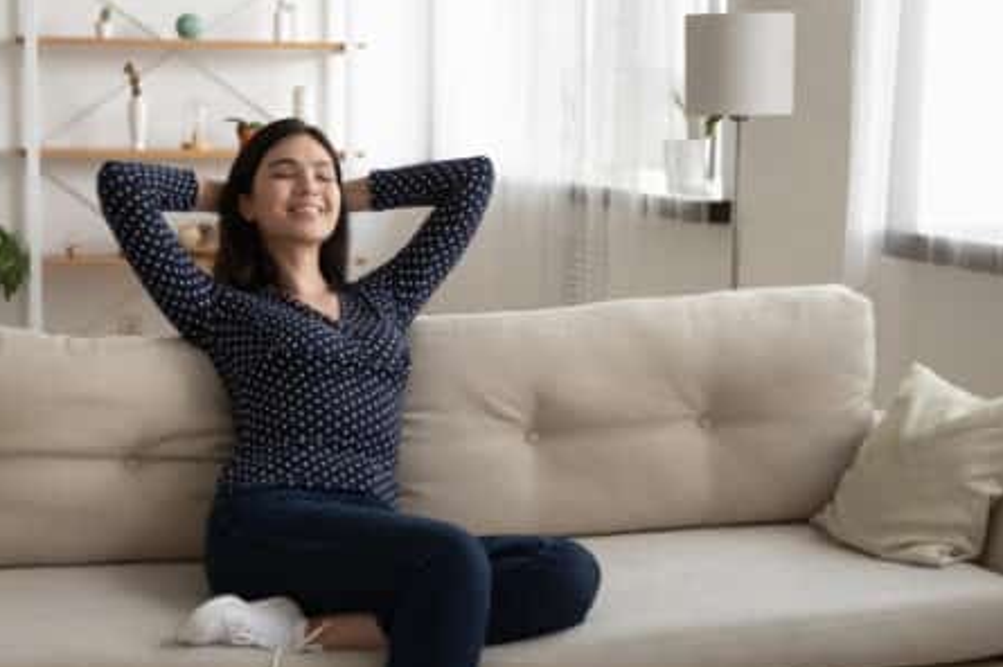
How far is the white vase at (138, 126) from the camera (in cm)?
735.5
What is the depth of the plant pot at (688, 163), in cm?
573.8
